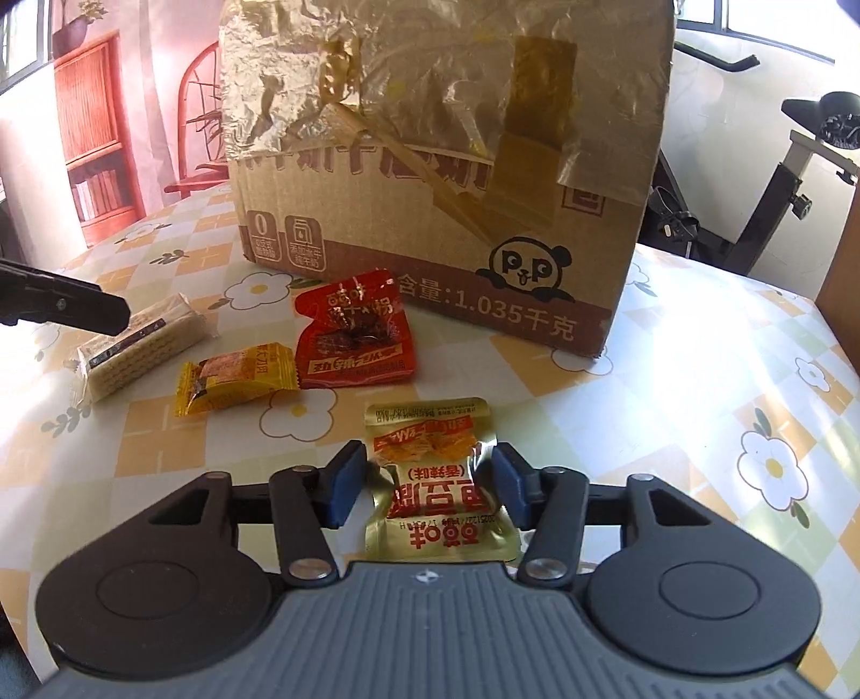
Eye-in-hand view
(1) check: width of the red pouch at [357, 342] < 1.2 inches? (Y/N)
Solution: N
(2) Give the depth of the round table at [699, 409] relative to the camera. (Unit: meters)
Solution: 0.191
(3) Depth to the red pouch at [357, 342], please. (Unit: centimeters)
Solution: 23.2
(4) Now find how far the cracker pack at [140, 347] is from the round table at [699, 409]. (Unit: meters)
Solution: 0.334
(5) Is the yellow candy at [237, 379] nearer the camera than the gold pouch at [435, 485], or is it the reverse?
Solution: gold pouch
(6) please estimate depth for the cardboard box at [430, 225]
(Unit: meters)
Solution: 0.219
